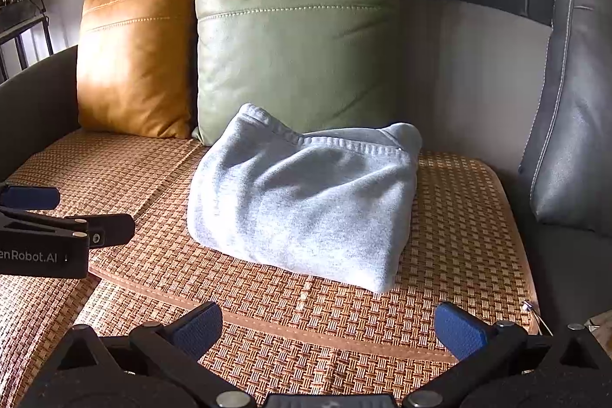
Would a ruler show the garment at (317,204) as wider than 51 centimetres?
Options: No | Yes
No
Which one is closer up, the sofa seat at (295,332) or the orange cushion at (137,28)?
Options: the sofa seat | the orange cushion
the sofa seat
